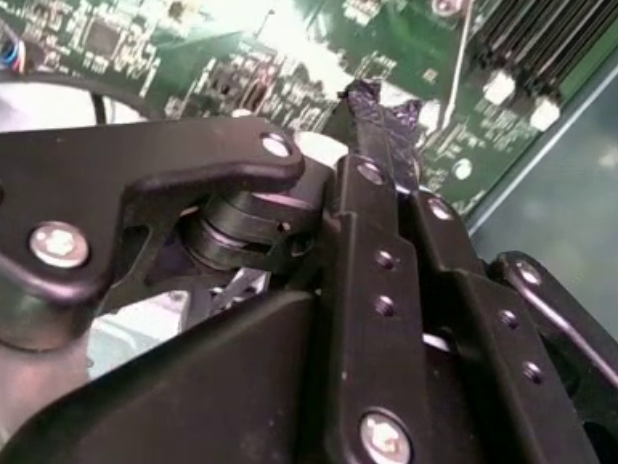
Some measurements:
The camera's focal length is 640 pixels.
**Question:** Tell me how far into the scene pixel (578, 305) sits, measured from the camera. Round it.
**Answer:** 12 cm

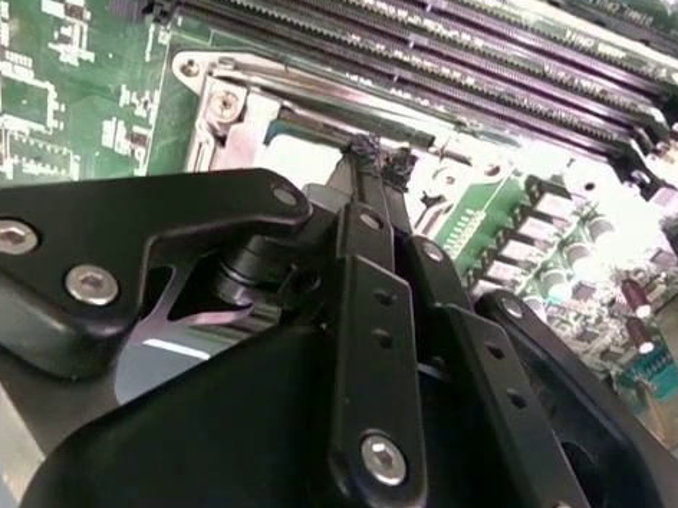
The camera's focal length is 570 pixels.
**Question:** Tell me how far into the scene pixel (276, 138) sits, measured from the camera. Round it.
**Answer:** 16 cm

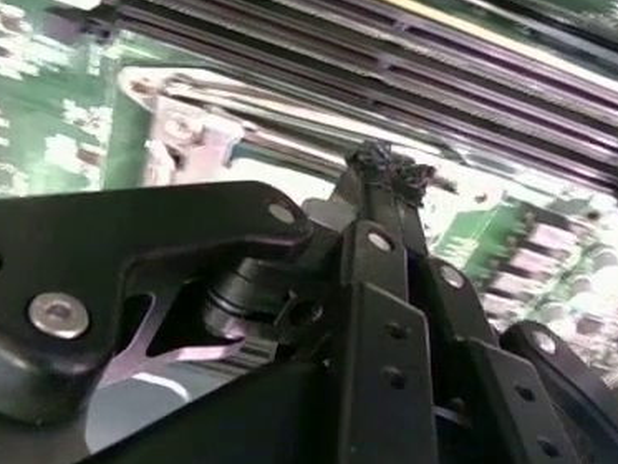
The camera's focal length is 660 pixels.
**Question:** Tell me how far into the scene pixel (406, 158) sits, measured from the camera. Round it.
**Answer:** 17 cm

